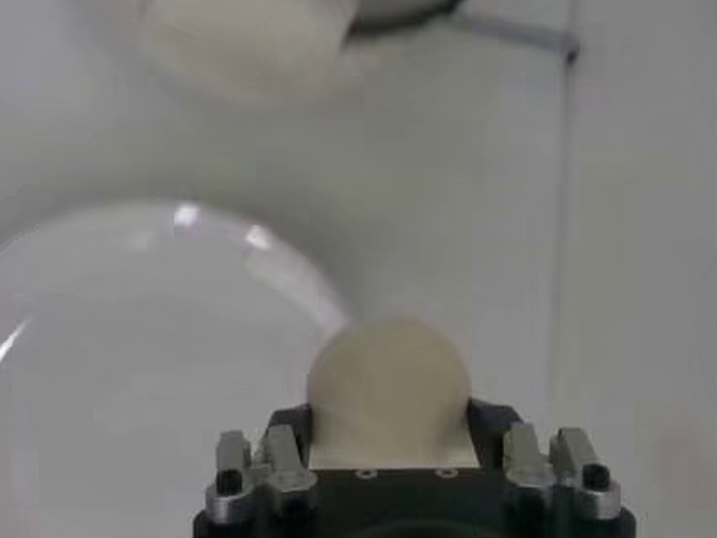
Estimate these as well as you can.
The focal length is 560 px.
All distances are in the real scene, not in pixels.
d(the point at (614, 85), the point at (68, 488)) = 55.4 centimetres.
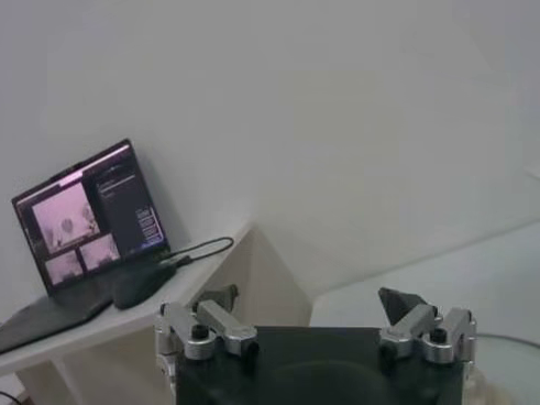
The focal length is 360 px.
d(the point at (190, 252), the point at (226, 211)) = 12.8 centimetres.
